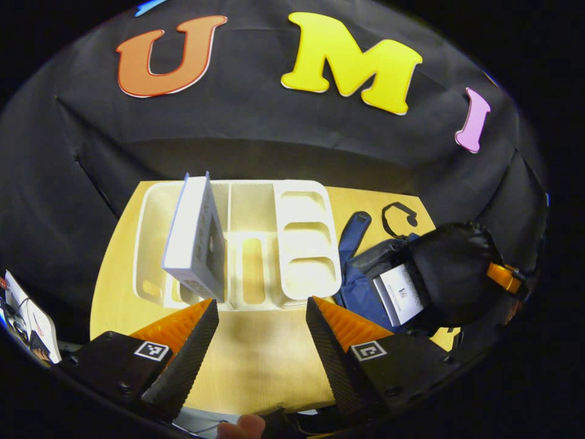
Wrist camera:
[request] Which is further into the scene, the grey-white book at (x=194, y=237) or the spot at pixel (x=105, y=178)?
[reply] The spot at pixel (x=105, y=178)
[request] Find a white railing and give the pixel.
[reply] No white railing in view
